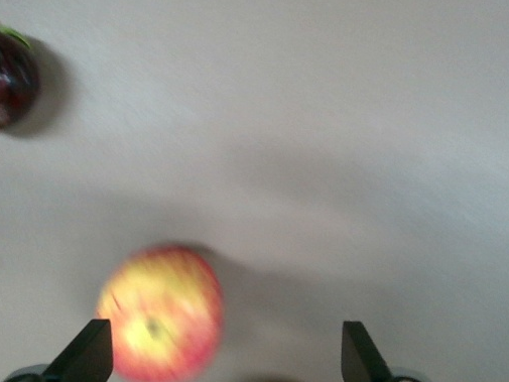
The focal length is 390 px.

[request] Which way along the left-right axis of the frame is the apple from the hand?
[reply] left
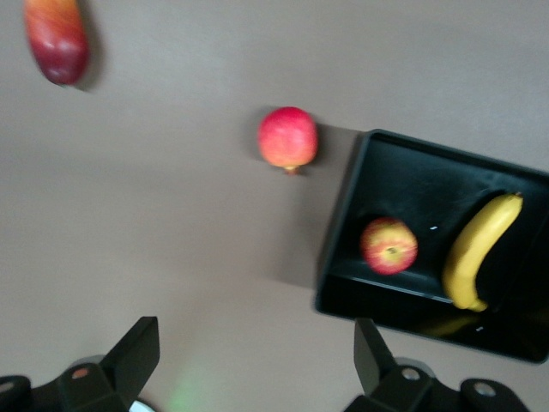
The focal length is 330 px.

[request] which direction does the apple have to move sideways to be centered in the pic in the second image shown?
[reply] left
